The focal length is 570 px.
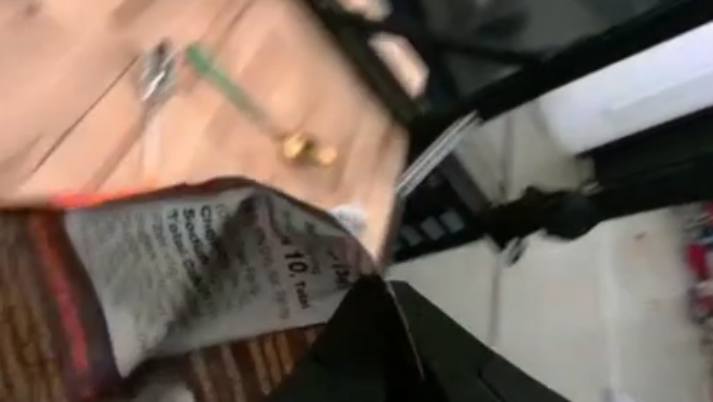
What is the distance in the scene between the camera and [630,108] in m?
4.019

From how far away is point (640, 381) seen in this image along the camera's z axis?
4.219 m

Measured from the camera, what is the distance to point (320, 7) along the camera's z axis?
754mm

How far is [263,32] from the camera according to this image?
0.670 m

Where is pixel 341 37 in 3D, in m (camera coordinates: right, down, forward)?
(-0.021, -0.225, 0.778)

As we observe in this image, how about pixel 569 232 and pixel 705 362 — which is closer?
pixel 569 232

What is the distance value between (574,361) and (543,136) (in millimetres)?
1588

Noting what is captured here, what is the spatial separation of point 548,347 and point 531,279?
0.390 metres

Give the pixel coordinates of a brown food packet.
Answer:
(99, 321)

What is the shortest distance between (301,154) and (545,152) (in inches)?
145.65

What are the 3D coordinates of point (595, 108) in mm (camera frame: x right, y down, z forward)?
(1702, -658, 4100)

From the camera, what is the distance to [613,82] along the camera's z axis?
394.4cm

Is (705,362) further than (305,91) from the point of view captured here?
Yes

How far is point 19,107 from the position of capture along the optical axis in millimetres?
403

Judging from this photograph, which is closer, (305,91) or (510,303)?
(305,91)

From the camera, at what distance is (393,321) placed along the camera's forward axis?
0.287 feet

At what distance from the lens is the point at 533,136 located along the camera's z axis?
395.0 centimetres

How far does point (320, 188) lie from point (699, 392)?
6.057m
